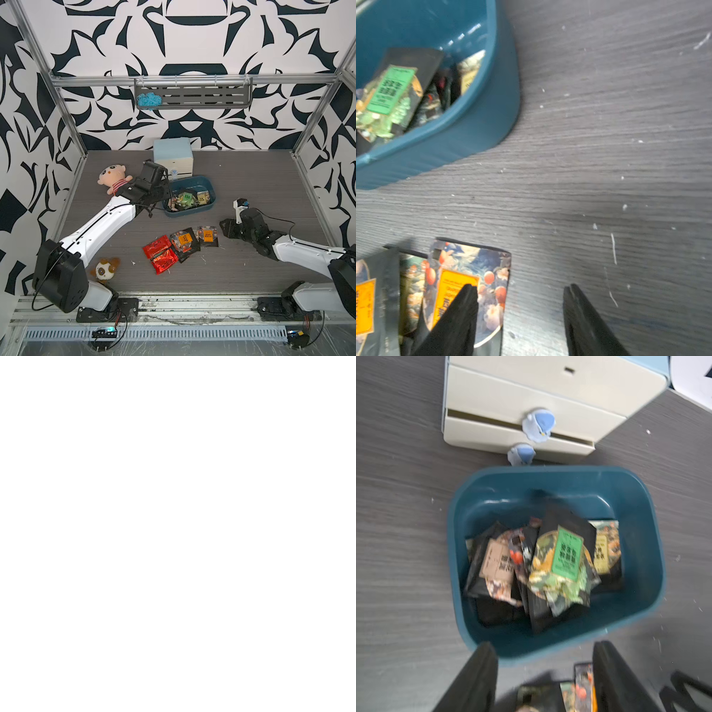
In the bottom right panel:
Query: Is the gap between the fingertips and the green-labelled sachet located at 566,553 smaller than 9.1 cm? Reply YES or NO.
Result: NO
